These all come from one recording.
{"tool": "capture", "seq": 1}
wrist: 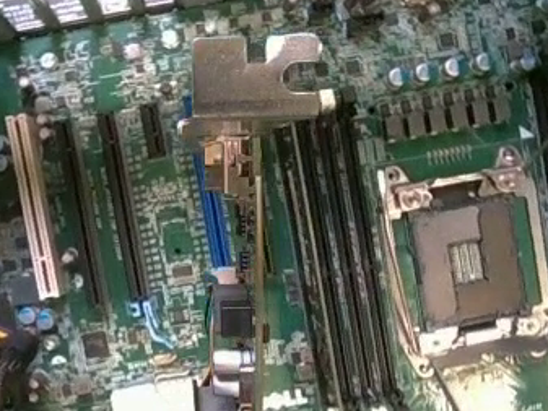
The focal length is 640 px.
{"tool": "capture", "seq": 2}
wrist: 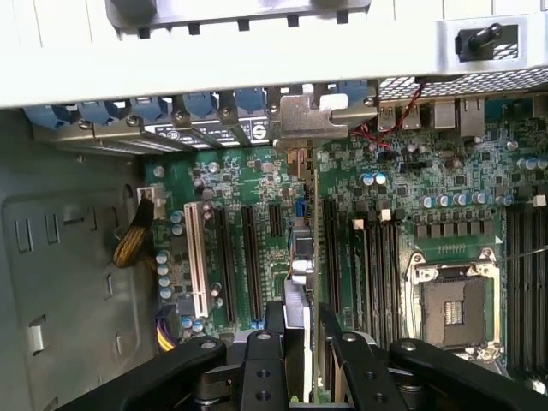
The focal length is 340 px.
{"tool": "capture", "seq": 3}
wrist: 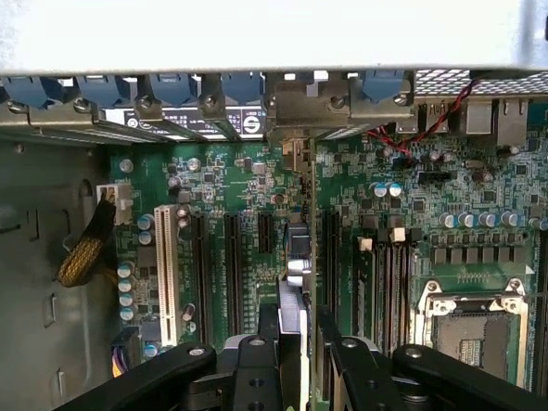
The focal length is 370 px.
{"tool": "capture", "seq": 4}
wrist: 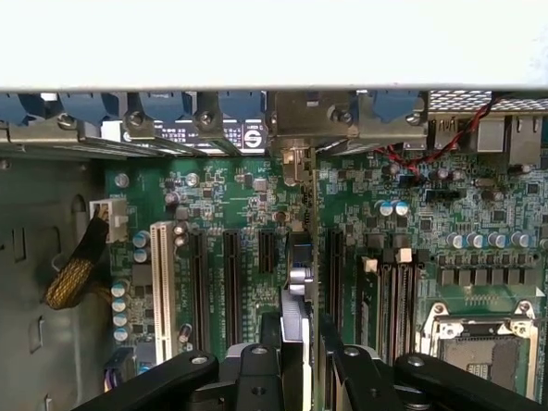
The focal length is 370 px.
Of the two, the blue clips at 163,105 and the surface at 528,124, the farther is the surface at 528,124.
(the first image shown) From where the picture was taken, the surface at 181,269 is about 302 mm away.
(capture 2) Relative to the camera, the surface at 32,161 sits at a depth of 144 mm.
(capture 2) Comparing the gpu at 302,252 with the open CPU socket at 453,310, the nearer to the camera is the gpu.
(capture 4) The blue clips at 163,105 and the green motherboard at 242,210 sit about 128 mm from each other.
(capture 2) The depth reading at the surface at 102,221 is 201 mm.
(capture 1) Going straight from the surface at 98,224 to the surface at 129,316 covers 46 mm.
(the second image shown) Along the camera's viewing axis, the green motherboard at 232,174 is 255 mm out.
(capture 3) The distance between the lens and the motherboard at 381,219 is 233 mm.
